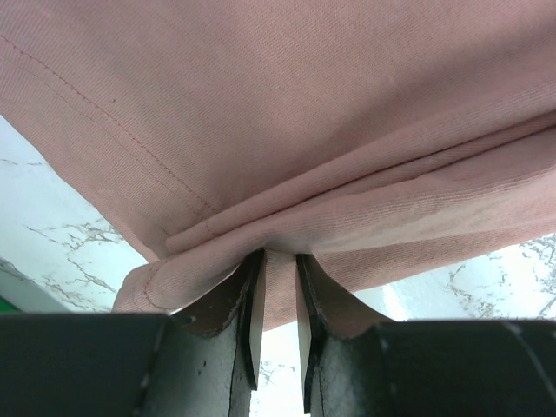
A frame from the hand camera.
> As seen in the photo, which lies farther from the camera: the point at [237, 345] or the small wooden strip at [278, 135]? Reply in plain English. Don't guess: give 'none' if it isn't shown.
none
